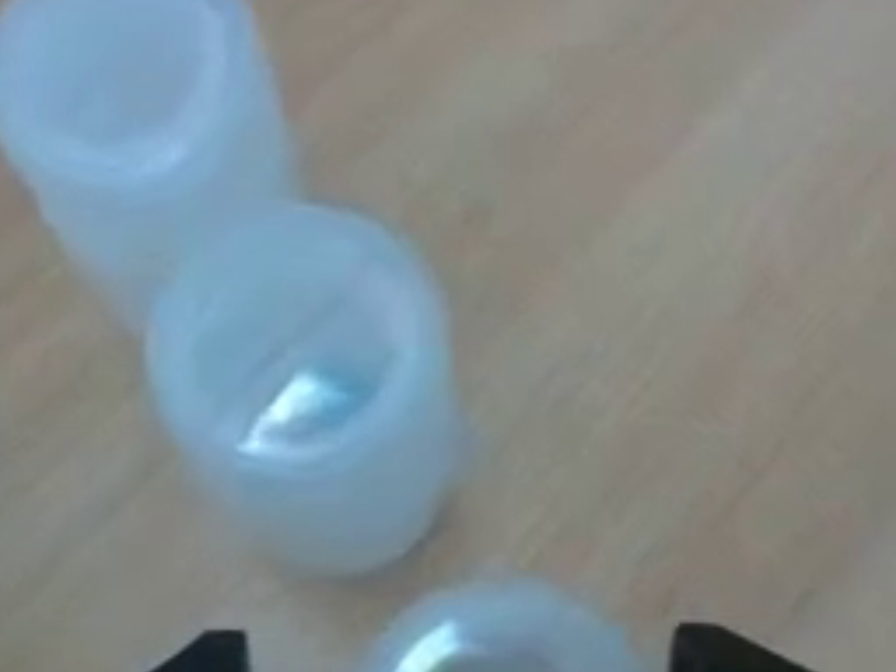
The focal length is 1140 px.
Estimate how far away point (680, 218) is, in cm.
17.8
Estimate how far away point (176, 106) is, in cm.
12.4
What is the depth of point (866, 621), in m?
0.307
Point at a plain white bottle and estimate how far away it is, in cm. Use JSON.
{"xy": [138, 124], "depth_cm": 12.3}
